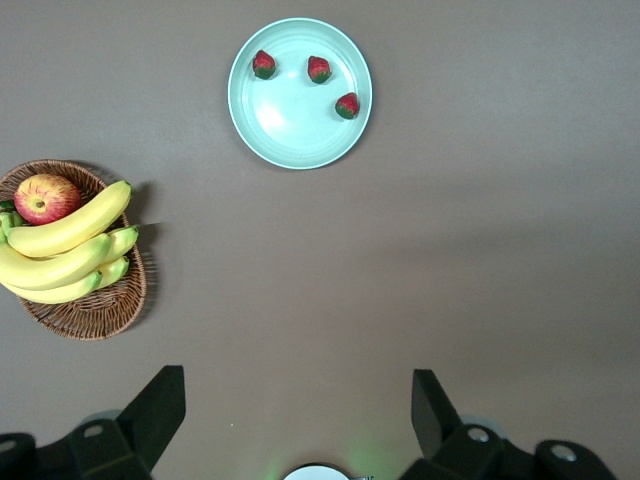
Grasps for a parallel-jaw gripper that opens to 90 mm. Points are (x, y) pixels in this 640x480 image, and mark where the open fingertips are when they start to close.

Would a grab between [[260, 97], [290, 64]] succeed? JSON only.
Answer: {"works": false, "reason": "slips"}

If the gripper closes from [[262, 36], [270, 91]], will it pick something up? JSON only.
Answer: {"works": false, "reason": "blocked"}

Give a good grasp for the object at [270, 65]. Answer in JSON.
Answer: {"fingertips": [[248, 60], [283, 71]]}

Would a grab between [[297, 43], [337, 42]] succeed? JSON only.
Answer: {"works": false, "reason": "misses"}

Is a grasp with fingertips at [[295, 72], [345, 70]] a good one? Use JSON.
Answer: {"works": true}

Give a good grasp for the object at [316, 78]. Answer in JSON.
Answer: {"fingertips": [[301, 71], [338, 71]]}

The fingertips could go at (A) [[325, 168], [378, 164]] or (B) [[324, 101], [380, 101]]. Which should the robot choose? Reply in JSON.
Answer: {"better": "B", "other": "finger_hits_object"}

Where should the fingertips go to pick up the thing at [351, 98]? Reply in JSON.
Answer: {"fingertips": [[327, 103], [377, 100]]}

